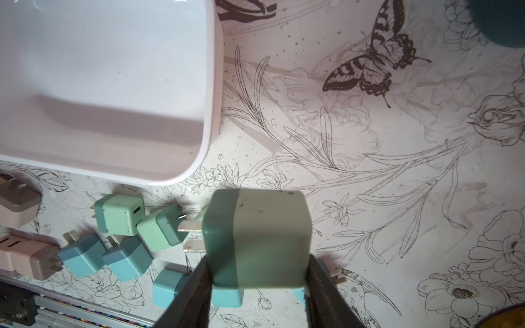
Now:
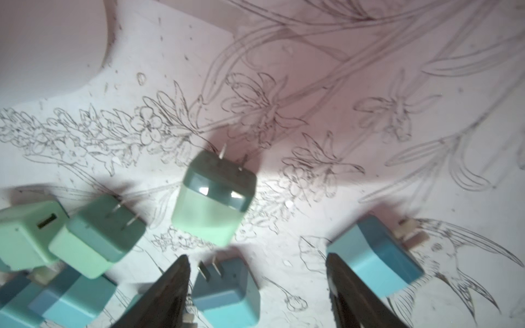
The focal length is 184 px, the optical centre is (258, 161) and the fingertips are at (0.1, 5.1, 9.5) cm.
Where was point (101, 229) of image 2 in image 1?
[173, 226]
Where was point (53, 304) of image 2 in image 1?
[120, 260]
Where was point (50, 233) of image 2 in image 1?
[138, 218]
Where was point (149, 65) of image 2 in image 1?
[227, 152]
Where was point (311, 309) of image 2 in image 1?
[273, 310]
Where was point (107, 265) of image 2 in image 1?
[167, 246]
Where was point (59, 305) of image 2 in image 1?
[123, 261]
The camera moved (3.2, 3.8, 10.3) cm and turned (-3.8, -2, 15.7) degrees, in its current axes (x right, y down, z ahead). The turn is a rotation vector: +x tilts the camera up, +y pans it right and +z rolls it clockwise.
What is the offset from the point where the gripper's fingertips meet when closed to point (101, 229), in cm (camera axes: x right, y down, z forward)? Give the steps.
Same point in image 1: (173, 226)
Lens distortion: small
With the camera's turn undone = (173, 226) rotated by (3.8, 2, -15.7) degrees = (201, 231)
Parallax in x = 201 - 101 = 100 px
Pixels from centre = 201 - 258 = -57 px
Depth = (focal length · move right - pixels from centre · move ahead) / parallax = (184 · 3.2 - (-57) · 10.3) / 100 = (588.8 - (-587.1)) / 100 = 1175.9 / 100 = 11.8 cm
Right of the camera ≈ -10.1 cm
Down from the camera ≈ 4.1 cm
Offset = (right, down, depth) - fingertips = (-10.1, 4.1, 11.8) - (0.1, 5.1, 9.5) = (-10.2, -1.0, 2.3) cm
Between the fingers? no
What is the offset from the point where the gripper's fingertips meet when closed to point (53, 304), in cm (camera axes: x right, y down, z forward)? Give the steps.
Same point in image 1: (120, 260)
Lens distortion: small
With the camera's turn undone = (120, 260) rotated by (3.8, 2, -15.7) degrees = (163, 273)
Parallax in x = 163 - 53 = 110 px
Pixels from centre = 163 - 258 = -95 px
Depth = (focal length · move right - pixels from centre · move ahead) / parallax = (184 · 3.2 - (-95) · 10.3) / 110 = (588.8 - (-978.5)) / 110 = 1567.3 / 110 = 14.2 cm
Right of the camera ≈ -15.9 cm
Down from the camera ≈ 10.3 cm
Offset = (right, down, depth) - fingertips = (-15.9, 10.3, 14.2) - (0.1, 5.1, 9.5) = (-16.0, 5.2, 4.7) cm
Between the fingers? no
